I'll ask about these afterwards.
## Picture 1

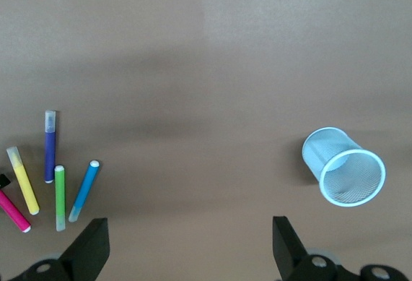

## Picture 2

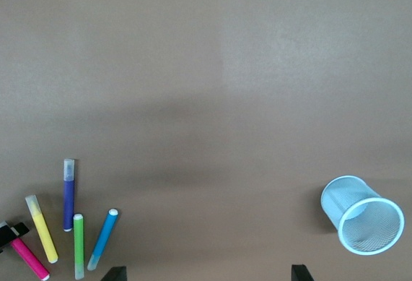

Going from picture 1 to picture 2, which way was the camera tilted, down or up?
Up
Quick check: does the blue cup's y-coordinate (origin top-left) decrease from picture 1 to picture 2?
No
